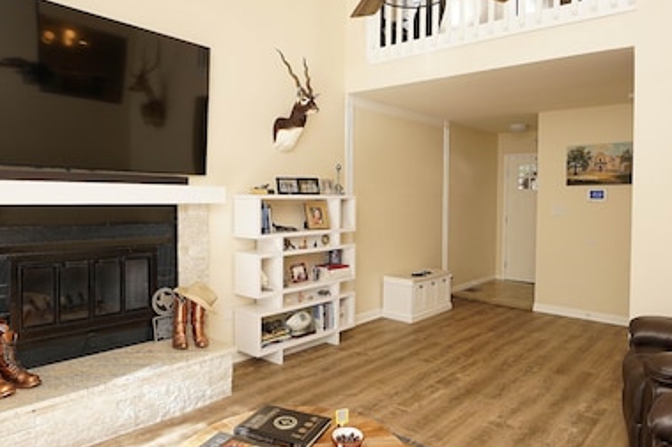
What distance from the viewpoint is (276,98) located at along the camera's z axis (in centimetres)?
413

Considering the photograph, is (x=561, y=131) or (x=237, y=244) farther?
(x=561, y=131)

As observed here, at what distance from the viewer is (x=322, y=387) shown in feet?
10.9

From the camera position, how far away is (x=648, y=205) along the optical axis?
2.97 metres

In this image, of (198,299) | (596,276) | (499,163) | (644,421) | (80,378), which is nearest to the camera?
(644,421)

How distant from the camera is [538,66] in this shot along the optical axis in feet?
11.5

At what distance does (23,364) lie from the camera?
2823mm

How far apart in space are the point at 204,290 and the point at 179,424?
0.90 metres

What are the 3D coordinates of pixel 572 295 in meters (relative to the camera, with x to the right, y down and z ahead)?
(2.69, 0.82, 5.23)

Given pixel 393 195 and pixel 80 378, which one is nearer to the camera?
pixel 80 378

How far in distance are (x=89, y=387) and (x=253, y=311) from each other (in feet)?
4.55

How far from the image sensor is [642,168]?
2978 mm

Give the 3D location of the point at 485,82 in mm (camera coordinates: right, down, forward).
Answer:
(1318, -1240, 4066)

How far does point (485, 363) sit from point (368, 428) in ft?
6.96

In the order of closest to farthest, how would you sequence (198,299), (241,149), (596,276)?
(198,299), (241,149), (596,276)

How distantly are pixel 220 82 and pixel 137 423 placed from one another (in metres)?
2.46

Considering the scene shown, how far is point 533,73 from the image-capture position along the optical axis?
147 inches

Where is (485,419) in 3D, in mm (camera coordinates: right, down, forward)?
(902, 1176, 2792)

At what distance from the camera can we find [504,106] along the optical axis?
5.17 m

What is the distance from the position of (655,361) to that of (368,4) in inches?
84.3

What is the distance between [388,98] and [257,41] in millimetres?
1542

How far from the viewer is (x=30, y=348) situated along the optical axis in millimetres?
2853

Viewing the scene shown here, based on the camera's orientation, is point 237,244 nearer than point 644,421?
No
